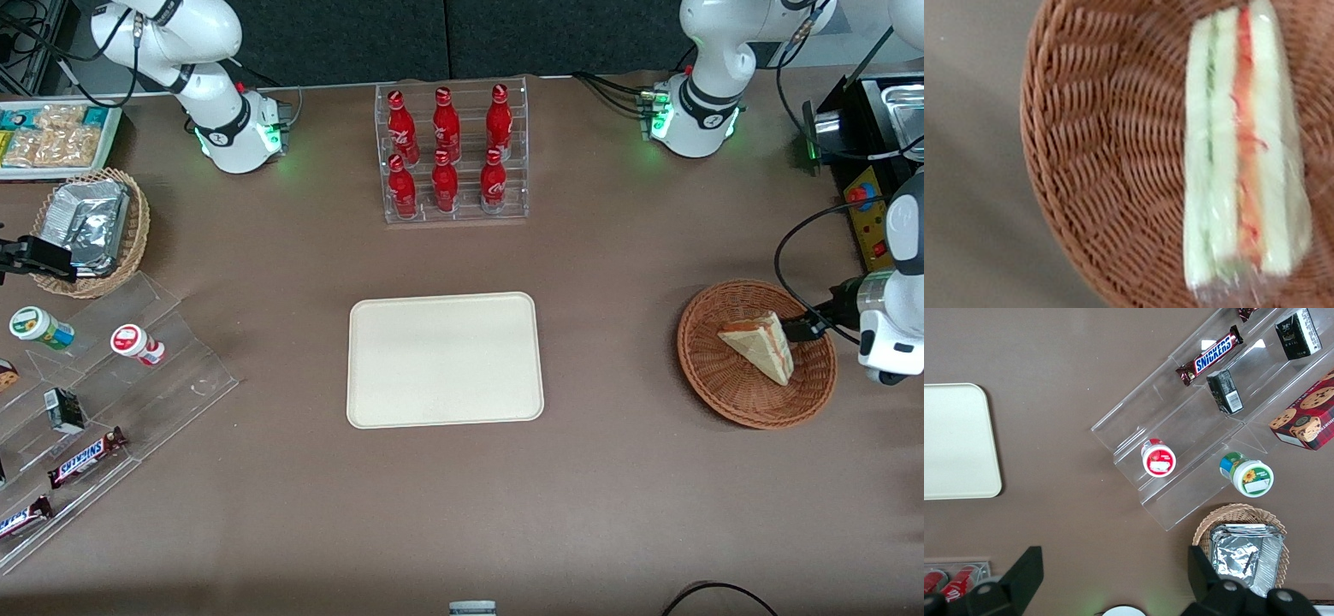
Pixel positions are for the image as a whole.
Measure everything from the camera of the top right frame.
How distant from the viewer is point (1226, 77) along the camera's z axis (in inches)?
11.47

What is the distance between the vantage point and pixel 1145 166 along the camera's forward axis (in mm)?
377

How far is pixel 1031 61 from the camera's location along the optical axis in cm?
33.4

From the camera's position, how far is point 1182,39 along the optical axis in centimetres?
34.1

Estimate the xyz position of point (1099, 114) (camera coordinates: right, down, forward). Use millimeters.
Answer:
(-17, -24, 373)

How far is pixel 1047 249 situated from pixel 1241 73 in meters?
0.221

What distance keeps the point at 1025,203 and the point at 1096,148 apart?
0.282 ft

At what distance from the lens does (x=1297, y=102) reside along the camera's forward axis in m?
0.326

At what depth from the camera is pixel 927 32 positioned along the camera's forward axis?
0.411 meters

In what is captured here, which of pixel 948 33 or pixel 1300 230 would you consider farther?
pixel 948 33

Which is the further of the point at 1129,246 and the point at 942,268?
the point at 942,268

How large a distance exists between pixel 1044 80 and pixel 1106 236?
10.6 cm

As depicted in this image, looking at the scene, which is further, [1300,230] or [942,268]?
[942,268]

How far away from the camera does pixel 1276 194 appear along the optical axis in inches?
10.11

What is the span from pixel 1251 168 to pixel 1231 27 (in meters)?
0.084

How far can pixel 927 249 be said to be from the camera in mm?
477

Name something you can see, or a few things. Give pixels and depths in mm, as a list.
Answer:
- sandwich [1243,150]: 269 mm

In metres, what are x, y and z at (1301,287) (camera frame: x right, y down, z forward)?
(0.115, 0.089, 0.366)
